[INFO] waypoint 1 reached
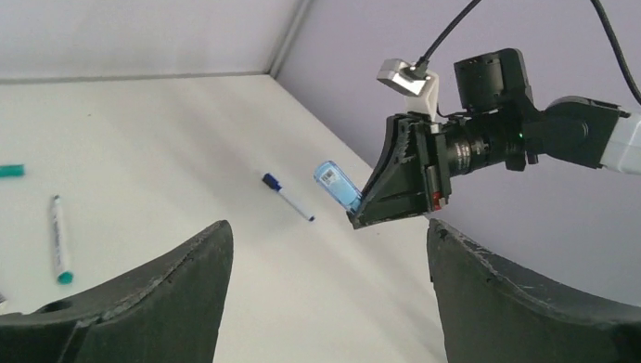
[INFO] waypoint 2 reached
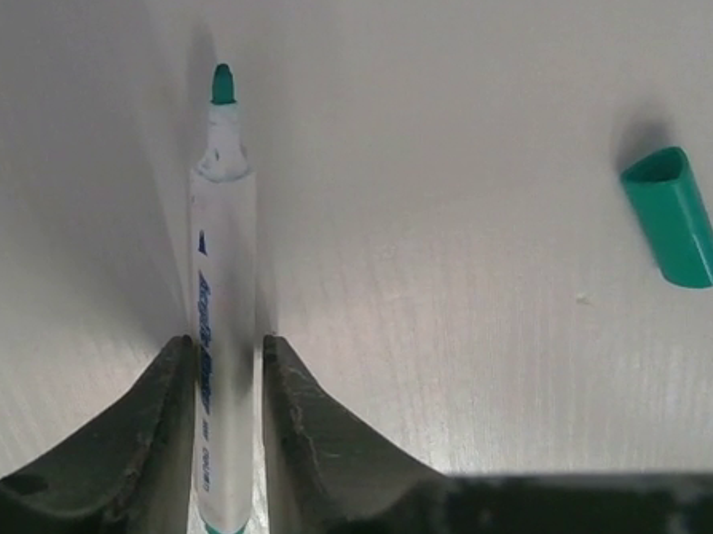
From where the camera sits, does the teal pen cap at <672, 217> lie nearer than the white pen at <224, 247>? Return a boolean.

False

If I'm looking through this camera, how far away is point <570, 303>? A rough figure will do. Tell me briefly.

Approximately 17 cm.

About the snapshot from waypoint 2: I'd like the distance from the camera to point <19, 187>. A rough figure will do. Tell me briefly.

12 cm.

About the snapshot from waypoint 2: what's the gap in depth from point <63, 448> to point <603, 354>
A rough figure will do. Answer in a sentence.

Depth difference is 9 cm.

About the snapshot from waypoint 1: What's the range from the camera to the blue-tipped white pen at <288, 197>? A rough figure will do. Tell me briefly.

64 cm, roughly.

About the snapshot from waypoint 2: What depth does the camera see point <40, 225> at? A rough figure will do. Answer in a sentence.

I'd say 12 cm.

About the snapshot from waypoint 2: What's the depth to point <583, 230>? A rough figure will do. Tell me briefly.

Maybe 16 cm.

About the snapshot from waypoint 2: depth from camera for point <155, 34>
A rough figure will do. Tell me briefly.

12 cm.

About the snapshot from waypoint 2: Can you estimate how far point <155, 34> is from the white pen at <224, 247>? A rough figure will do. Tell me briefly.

Best guess: 4 cm.

